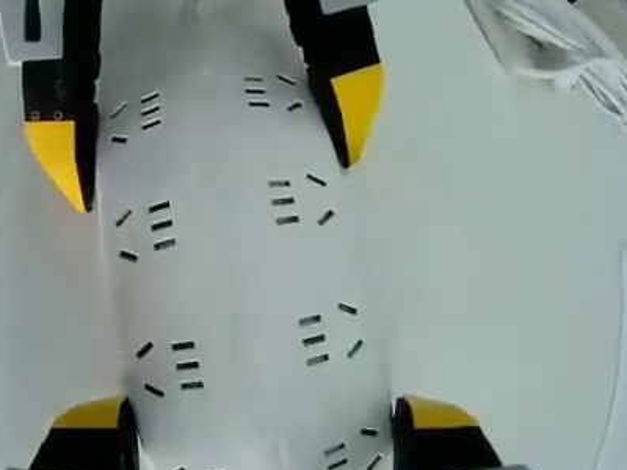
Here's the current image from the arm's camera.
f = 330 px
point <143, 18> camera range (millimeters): 146
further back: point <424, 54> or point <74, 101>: point <424, 54>
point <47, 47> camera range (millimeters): 63
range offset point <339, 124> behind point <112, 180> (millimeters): 20
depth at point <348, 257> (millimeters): 115
